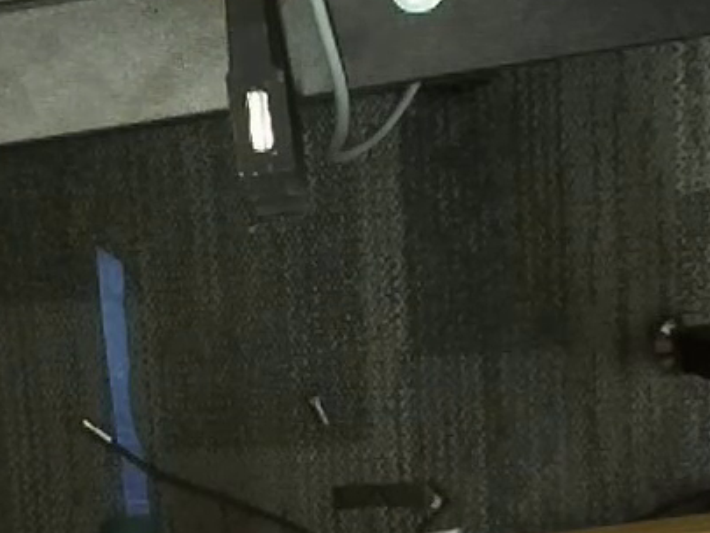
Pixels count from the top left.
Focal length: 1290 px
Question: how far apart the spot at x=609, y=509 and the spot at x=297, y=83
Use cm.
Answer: 86.4 cm

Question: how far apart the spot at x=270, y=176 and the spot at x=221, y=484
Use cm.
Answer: 84.9 cm

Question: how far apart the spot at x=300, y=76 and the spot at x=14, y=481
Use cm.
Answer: 87.5 cm

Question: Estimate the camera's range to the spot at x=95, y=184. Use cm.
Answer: 119.9 cm

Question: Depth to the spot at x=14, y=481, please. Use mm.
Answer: 1215 mm

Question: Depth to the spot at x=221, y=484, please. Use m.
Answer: 1.215 m

